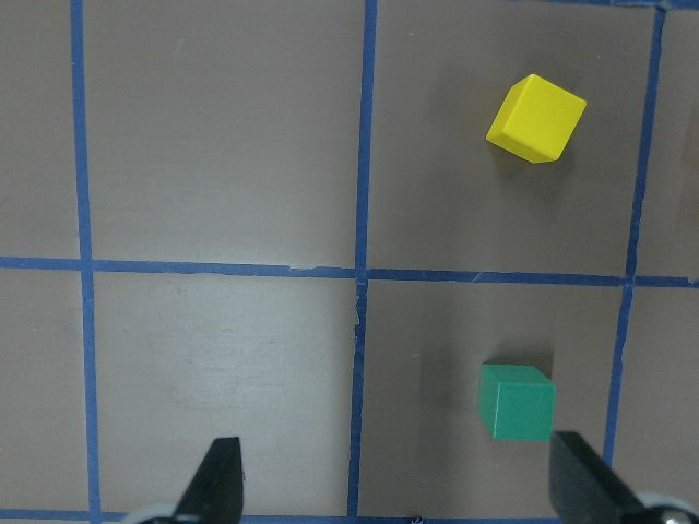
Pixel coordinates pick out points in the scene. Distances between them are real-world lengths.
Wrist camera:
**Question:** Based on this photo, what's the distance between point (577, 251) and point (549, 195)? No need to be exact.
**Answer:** 0.06 meters.

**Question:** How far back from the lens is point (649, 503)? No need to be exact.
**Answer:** 0.49 meters.

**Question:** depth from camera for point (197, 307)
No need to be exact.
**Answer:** 0.45 meters.

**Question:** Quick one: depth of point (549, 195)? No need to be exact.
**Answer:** 0.45 meters.

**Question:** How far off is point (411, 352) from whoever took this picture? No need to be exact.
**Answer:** 0.46 meters.

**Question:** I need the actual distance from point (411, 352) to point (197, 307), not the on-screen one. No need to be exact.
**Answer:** 0.20 meters.

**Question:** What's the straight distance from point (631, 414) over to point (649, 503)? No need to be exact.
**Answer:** 0.10 meters.

